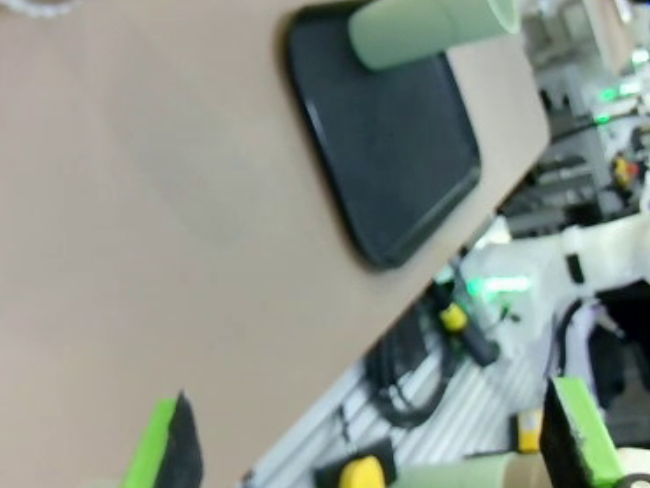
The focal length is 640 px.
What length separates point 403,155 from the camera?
685mm

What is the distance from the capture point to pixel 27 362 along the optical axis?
13.42 inches

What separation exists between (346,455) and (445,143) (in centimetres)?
40.4

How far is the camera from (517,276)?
3.549ft

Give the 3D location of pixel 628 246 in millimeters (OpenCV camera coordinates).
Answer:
(496, 12, 968)

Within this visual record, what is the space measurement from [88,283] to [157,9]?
227mm

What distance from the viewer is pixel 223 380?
0.457m

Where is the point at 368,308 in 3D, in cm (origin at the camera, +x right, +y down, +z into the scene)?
(4.3, 6.5, 64.0)

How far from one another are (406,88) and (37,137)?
45.1cm

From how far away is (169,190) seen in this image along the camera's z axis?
44.6 centimetres

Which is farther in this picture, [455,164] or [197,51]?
[455,164]

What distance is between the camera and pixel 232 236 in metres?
0.497

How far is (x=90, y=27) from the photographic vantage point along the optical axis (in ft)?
1.404

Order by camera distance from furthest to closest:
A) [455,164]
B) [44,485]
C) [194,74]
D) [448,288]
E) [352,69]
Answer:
[448,288] → [455,164] → [352,69] → [194,74] → [44,485]

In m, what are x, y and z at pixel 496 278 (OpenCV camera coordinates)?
(0.301, 0.063, 1.096)

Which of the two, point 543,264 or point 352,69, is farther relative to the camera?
point 543,264

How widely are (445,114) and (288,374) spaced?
0.418 metres

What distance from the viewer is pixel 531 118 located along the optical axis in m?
1.053

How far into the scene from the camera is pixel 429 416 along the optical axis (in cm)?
91.0

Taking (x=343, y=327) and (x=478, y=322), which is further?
(x=478, y=322)

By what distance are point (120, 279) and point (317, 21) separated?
0.328 meters

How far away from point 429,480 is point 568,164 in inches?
93.26

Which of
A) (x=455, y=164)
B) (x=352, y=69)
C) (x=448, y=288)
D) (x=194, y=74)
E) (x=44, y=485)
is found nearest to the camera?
(x=44, y=485)
